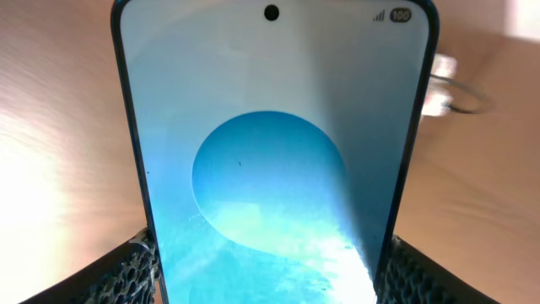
Give me the range from the camera to the spot at (245, 130).
Answer:
about 7.3 centimeters
What's the depth of the spot at (331, 209) in this frame?
Answer:
about 8.2 centimeters
Which is the more faraway one, the spot at (384, 122) or the spot at (96, 110)?
Answer:
the spot at (96, 110)
Range to the spot at (515, 146)?
Answer:
about 72.8 centimeters
Checking: how far is the spot at (148, 84) from my camera right now?
Answer:
about 6.8 centimeters
Under 16 centimeters from the camera, the spot at (234, 187)? True or false?
Answer:
true
Checking: how far is the spot at (331, 209) from the spot at (96, 110)?
Answer:
about 18.5 centimeters
